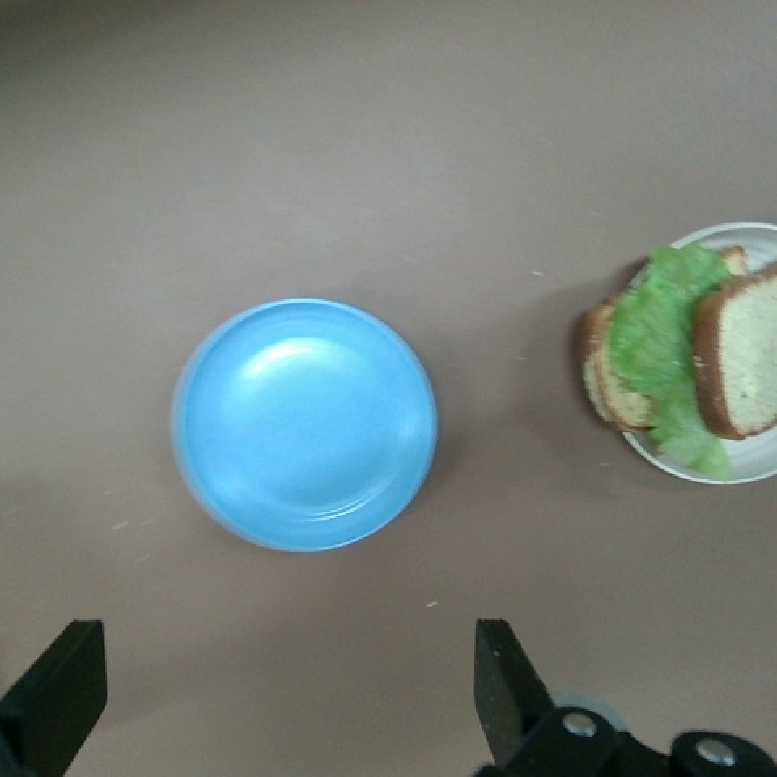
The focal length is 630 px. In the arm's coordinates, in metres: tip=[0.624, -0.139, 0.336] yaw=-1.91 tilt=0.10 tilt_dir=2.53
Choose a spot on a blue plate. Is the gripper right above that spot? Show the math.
Blue plate: at (306, 428)
Where the gripper would land: (330, 395)
Offset right in the image ≈ -0.019 m
Offset up in the image ≈ -0.026 m
Image right, in the arm's axes = (cos(yaw), sin(yaw)) = (cos(-1.91), sin(-1.91)) = (-0.333, -0.943)
Image up, in the arm's axes = (-sin(yaw), cos(yaw)) = (0.943, -0.333)
Move = offset right × image right + offset up × image up = -0.019 × (-0.333, -0.943) + (-0.026) × (0.943, -0.333) = (-0.018, 0.027) m
Goal = tip + move = (0.624, -0.139) + (-0.018, 0.027) = (0.606, -0.112) m
Length of the move = √((-0.018)² + 0.027²) = 0.032 m
Lined up (within 0.02 m)? 0.032 ≥ 0.02, so no
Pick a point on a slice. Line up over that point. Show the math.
Slice: at (750, 324)
Where the gripper would land: (330, 395)
Offset right in the image ≈ 0.281 m
Offset up in the image ≈ 0.056 m
Image right, in the arm's axes = (cos(yaw), sin(yaw)) = (cos(-1.91), sin(-1.91)) = (-0.333, -0.943)
Image up, in the arm's axes = (-sin(yaw), cos(yaw)) = (0.943, -0.333)
Move = offset right × image right + offset up × image up = 0.281 × (-0.333, -0.943) + 0.056 × (0.943, -0.333) = (-0.041, -0.284) m
Goal = tip + move = (0.624, -0.139) + (-0.041, -0.284) = (0.583, -0.423) m
Length of the move = √((-0.041)² + (-0.284)²) = 0.287 m
Lined up before moving (within 0.02 m)? 0.287 ≥ 0.02, so no
